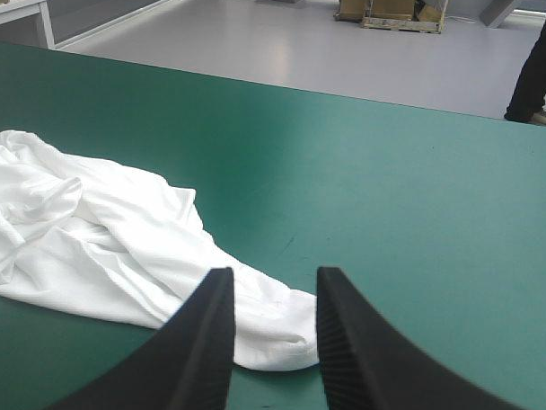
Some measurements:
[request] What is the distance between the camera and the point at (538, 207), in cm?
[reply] 51.3 cm
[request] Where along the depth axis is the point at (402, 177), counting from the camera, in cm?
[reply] 54.7 cm
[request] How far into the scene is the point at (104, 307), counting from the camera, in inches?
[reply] 13.6 in
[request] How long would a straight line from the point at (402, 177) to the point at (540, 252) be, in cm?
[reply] 16.4 cm
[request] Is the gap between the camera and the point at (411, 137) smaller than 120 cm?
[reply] Yes
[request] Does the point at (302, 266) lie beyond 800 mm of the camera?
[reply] No
